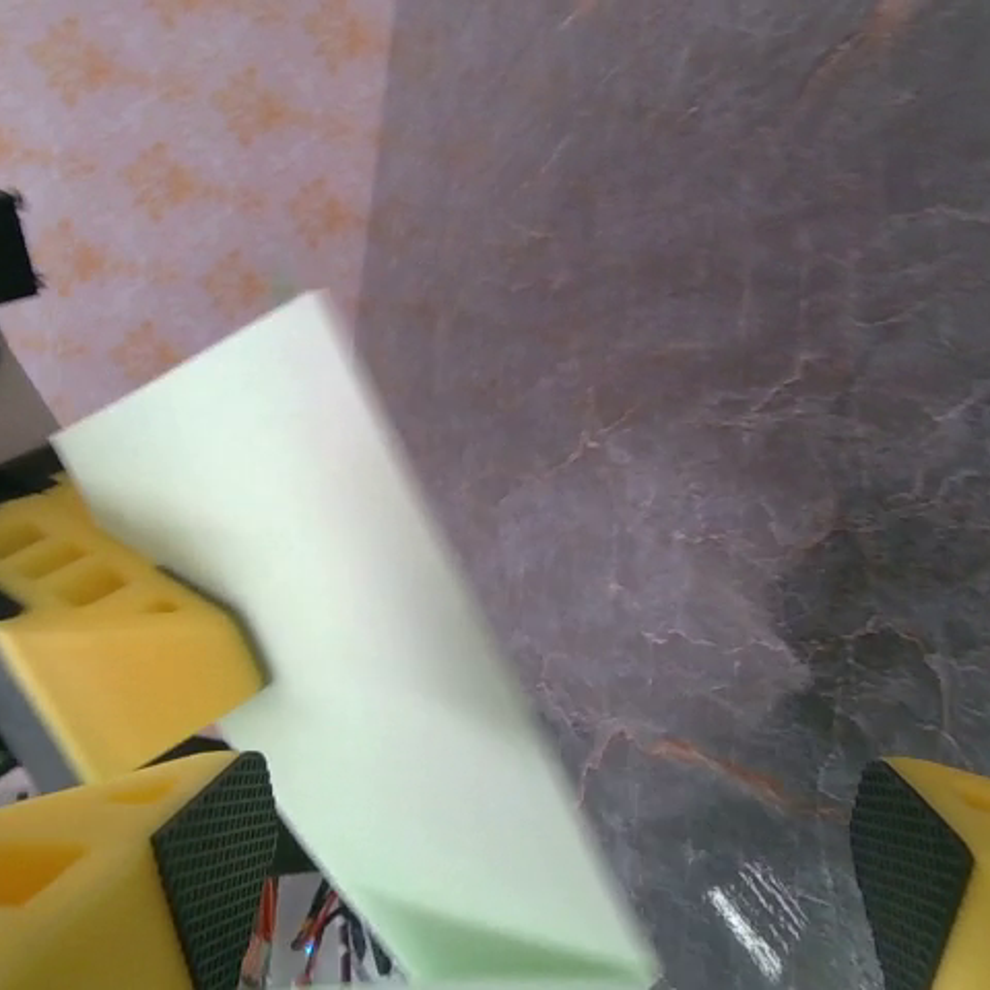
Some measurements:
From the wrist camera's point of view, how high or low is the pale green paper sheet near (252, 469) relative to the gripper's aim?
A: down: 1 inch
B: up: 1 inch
B
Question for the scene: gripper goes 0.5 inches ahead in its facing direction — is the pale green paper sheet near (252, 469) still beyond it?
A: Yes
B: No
A
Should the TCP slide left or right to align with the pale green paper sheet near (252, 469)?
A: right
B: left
B
